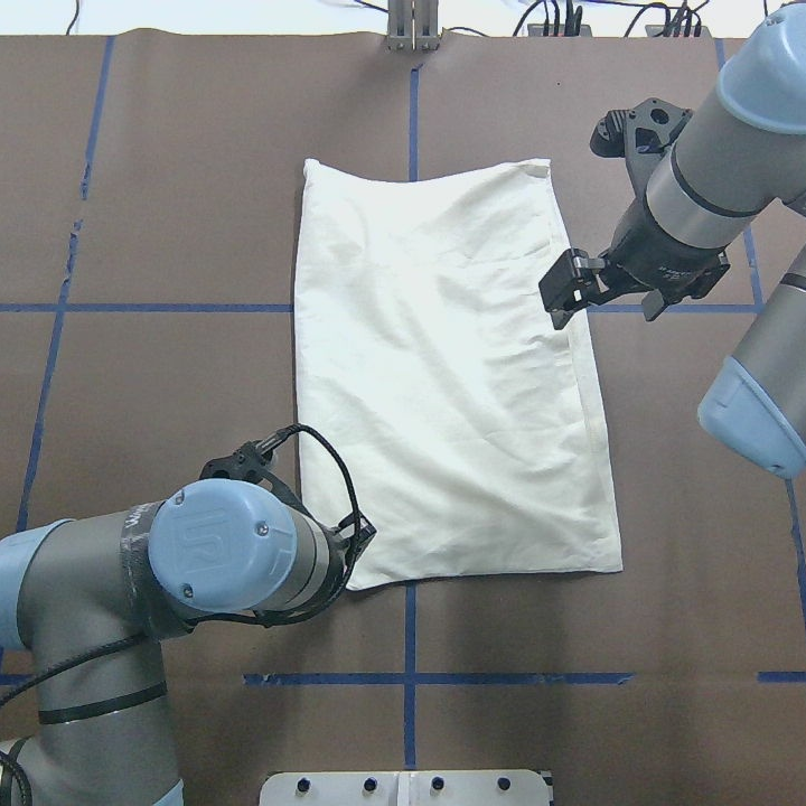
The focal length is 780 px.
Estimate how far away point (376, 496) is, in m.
0.799
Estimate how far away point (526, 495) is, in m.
0.806
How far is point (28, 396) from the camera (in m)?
0.855
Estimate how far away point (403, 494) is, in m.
0.802
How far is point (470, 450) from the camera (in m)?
0.830
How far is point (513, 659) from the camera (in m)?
0.765
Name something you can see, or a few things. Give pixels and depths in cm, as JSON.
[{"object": "black cables on back desk", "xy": [555, 13], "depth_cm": 113.8}]
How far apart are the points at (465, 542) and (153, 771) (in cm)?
38.2
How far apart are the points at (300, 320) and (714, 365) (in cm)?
46.7
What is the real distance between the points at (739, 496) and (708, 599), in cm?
11.4
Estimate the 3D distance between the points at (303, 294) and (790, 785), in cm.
69.4
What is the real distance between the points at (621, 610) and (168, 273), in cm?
62.6
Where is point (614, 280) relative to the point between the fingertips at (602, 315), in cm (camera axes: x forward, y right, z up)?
-8.9, -1.0, 1.8
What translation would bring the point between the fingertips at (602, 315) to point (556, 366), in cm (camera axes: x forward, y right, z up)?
14.2, -2.0, -4.1
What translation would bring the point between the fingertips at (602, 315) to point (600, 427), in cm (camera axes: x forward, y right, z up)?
11.7, 2.3, -10.7
